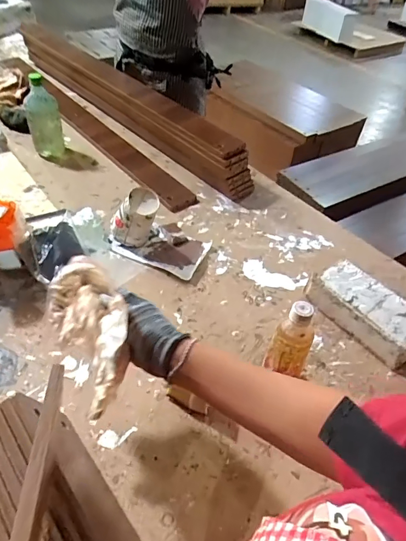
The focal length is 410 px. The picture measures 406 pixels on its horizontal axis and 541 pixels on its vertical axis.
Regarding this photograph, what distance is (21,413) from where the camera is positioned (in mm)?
490

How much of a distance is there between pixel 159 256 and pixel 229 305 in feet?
0.627

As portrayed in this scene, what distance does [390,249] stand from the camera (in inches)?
74.82

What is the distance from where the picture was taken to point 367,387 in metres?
0.690

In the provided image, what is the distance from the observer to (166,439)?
1.961 ft

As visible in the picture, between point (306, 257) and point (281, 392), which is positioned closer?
point (281, 392)

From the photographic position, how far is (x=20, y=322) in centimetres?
73.9

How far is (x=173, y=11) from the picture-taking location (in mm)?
1282

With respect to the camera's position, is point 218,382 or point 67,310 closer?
point 218,382

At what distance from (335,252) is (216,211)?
300mm

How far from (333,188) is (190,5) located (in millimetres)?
1242

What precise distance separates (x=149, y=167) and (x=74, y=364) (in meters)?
0.623

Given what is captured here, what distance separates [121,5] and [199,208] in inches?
32.49

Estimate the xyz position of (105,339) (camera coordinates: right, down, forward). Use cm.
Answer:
(-10.6, 7.6, 44.9)

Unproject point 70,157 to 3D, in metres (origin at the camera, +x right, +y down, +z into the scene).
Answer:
(-0.371, -0.315, 1.151)

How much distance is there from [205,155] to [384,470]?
34.85 inches

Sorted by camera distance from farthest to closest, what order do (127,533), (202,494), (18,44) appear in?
(18,44)
(202,494)
(127,533)

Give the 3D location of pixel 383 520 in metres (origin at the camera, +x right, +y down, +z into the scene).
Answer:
(0.092, 0.127, 0.209)

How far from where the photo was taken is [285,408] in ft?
1.389

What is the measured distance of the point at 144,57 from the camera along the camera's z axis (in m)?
1.363

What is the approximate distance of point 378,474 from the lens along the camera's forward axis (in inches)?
8.28

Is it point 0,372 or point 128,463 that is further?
point 0,372

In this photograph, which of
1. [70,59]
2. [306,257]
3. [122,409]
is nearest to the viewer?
[122,409]
